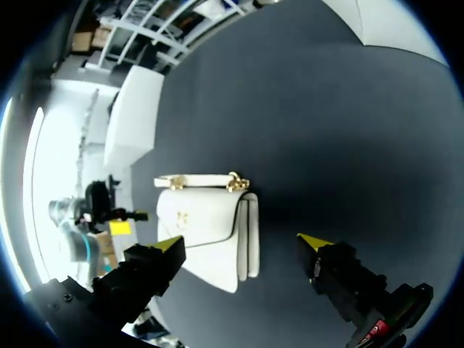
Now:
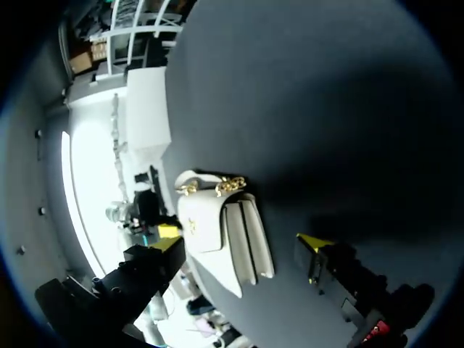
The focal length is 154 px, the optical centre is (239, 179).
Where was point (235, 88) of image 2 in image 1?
[248, 110]
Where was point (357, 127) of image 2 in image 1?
[338, 147]
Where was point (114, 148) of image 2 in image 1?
[80, 145]
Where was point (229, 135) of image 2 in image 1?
[233, 146]
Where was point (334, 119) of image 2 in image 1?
[324, 142]
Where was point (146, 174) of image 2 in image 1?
[103, 182]
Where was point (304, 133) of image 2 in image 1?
[302, 149]
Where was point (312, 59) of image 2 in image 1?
[315, 103]
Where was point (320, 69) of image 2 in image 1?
[319, 111]
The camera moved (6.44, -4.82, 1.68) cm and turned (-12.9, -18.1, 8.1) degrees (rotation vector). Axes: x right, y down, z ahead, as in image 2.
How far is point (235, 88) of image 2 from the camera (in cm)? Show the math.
In image 1: (248, 110)
Lens distortion: too large to triangulate
Depth by eye ≈ 16.2 cm
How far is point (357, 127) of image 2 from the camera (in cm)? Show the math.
In image 1: (338, 147)
Lens distortion: too large to triangulate
Depth by eye ≈ 7.6 cm
